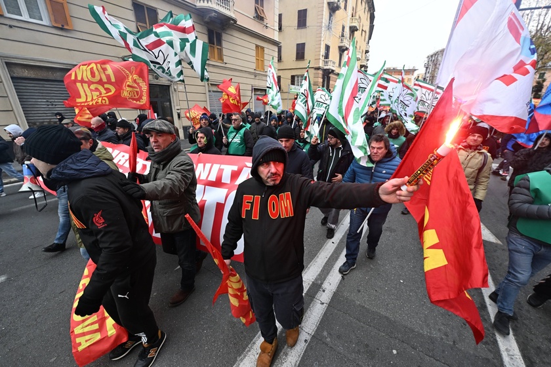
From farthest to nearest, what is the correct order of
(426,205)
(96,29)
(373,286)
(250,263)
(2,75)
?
1. (96,29)
2. (2,75)
3. (373,286)
4. (250,263)
5. (426,205)

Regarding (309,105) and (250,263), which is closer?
(250,263)

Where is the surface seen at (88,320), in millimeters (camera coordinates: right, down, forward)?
(-1797, 1313, 2129)

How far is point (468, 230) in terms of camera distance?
138 centimetres

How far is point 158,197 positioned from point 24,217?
5213 millimetres

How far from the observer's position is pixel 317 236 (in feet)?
13.9

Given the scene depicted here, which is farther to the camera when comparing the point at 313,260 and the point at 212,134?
the point at 212,134

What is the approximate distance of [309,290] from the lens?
2922 millimetres

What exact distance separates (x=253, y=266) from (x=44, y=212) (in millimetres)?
5954

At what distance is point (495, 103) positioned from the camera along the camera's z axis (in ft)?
8.54

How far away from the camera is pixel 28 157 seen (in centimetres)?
469

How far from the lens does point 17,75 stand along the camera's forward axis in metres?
8.64

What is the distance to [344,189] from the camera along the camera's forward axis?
1.59 metres

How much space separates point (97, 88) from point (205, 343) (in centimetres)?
391

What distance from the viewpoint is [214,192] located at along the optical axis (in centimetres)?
329

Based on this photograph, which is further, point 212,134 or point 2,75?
point 2,75

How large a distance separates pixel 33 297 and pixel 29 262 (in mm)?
985

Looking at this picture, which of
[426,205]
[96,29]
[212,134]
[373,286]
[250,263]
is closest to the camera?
[426,205]

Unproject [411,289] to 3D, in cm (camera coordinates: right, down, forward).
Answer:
(180, 141, 294)

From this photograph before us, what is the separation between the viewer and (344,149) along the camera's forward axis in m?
3.85

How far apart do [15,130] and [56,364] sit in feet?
18.8

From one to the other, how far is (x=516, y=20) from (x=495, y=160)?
36.9 feet

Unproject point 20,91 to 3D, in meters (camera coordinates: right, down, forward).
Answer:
(-10.14, -3.67, 8.83)
